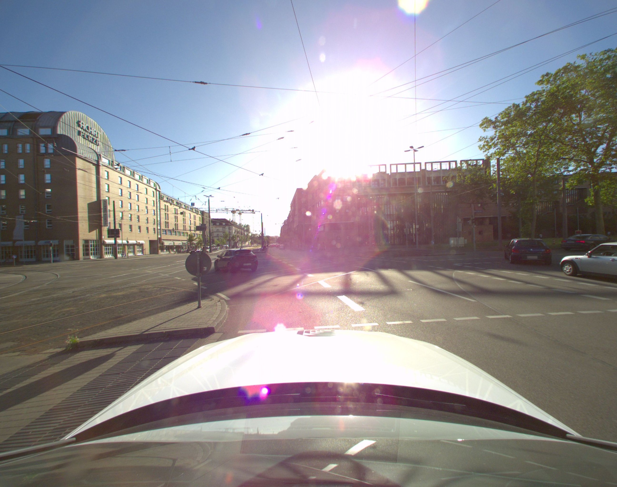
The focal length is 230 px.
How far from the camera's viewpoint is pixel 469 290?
6915 millimetres

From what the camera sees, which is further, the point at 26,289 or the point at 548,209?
the point at 548,209

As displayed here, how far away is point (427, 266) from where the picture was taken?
12.9 meters

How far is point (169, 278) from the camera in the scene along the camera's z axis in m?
12.6

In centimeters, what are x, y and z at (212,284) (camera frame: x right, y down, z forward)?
(-427, 181, 983)

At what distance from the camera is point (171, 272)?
15758 millimetres

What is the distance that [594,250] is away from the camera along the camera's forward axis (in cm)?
872

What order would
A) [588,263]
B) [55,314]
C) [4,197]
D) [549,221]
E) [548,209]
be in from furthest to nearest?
[548,209] > [549,221] > [4,197] > [588,263] > [55,314]

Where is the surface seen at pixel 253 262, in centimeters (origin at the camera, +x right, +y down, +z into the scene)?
(-357, 119, 1383)

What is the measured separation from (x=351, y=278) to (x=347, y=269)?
10.2ft

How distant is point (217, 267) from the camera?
15.4m

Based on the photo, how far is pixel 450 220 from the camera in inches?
2150

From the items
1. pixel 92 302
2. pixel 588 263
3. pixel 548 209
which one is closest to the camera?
pixel 92 302

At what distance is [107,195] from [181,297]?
6009 cm

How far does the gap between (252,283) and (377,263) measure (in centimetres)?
893

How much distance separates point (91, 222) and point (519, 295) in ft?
209

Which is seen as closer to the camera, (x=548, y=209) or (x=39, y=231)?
(x=39, y=231)

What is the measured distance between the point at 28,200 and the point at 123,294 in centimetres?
5699

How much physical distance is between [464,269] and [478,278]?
9.49 feet

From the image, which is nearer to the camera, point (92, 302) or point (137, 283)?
point (92, 302)

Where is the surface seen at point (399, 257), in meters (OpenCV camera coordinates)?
(7.54, 1.31, 20.10)

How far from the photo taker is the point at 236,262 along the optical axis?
43.5 ft

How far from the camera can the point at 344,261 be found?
742 inches
